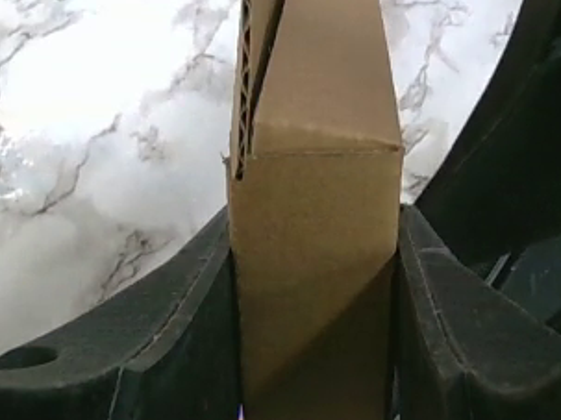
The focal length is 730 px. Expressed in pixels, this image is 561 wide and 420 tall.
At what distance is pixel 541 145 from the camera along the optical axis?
178 millimetres

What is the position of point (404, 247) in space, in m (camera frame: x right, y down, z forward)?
(0.020, 0.006, 0.117)

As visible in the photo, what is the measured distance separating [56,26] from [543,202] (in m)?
0.210

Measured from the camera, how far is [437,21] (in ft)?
1.376

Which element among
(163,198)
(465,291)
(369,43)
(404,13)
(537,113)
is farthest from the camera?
(404,13)

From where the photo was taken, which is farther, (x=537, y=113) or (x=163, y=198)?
(x=163, y=198)

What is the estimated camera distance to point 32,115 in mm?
291

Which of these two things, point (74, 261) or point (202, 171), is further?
point (202, 171)

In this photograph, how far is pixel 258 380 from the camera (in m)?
0.126

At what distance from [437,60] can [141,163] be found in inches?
7.63

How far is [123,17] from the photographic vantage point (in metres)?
0.318

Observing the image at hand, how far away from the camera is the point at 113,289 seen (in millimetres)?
294

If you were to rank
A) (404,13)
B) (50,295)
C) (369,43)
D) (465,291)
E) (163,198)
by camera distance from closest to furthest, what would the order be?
(465,291), (369,43), (50,295), (163,198), (404,13)

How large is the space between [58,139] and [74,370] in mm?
237

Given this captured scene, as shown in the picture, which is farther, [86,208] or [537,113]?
[86,208]

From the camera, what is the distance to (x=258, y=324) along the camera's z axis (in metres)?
0.121

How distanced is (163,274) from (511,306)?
48 mm

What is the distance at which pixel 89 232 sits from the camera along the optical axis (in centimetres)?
29.3

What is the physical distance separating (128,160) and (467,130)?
0.542ft

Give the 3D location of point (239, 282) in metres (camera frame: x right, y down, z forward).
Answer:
(-0.006, 0.011, 0.117)

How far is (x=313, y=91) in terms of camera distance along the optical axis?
12.1cm

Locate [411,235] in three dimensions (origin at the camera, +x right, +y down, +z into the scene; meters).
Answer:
(0.022, 0.004, 0.121)

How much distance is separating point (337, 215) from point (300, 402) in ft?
0.119
